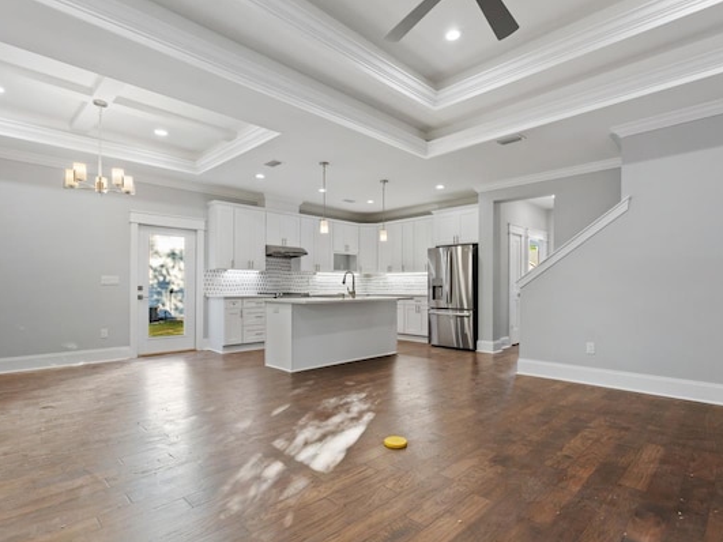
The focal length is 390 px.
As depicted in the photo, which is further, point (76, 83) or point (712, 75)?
point (76, 83)

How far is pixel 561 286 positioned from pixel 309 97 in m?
3.63

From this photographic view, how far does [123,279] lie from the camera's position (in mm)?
6051

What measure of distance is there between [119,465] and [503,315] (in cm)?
614

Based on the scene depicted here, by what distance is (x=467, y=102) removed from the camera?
424cm

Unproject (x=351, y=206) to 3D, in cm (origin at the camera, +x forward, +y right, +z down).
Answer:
(861, -21, -143)

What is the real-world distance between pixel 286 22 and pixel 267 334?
12.5 ft

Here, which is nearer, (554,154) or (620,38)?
(620,38)

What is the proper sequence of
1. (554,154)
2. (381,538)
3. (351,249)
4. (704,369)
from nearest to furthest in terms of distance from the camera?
(381,538) → (704,369) → (554,154) → (351,249)

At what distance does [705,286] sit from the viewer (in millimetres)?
3755

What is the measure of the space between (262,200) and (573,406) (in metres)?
6.25

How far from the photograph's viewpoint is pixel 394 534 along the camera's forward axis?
1.73 m

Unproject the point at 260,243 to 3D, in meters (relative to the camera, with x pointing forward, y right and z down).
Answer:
(7.30, -1.89, -0.52)

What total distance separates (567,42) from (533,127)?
919 mm

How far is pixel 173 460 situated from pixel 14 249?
15.1ft

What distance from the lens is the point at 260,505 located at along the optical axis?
76.9 inches

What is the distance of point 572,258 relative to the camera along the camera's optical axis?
4.62 meters

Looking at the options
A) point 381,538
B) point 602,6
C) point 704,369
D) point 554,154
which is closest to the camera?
point 381,538

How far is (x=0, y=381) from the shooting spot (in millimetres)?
4593

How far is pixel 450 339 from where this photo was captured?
22.9 ft

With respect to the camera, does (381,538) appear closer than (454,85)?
Yes

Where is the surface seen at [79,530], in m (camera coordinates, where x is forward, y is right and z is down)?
(1.78, -1.30, 1.20)

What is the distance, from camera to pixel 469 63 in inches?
152
